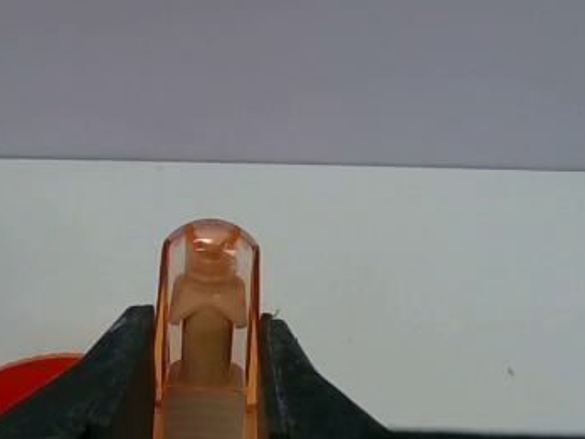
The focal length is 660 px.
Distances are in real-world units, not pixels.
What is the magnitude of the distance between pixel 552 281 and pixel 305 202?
0.527ft

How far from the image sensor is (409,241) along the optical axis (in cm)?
42.8

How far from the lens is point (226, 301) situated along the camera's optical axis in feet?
0.460

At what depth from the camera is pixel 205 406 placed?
0.143m

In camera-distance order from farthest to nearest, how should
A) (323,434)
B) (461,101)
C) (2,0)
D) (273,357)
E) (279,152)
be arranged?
(279,152) > (461,101) > (2,0) > (273,357) > (323,434)

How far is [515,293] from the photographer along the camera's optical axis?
0.413m

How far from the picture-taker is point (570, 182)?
0.468 m

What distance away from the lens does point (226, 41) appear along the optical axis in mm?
368

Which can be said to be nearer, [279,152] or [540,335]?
[540,335]

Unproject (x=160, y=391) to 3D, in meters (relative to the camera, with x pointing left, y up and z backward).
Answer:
(0.029, -0.037, -0.140)

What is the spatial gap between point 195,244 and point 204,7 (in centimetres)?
24.0

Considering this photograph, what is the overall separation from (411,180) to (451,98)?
0.066 metres

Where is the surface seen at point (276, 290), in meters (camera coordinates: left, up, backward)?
(0.010, -0.043, -0.399)

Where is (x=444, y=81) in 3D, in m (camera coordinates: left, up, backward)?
(-0.088, 0.080, -0.400)

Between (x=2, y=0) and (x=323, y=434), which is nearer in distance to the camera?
(x=323, y=434)

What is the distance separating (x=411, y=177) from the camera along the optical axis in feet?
1.501

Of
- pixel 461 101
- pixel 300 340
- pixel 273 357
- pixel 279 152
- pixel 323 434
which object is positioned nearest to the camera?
pixel 323 434

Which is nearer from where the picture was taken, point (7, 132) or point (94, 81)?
point (94, 81)

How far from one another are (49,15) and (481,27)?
0.231m

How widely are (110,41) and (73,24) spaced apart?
21 millimetres

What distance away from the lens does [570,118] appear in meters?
0.431

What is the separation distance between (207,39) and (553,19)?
18.4cm

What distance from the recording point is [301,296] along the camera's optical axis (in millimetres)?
398
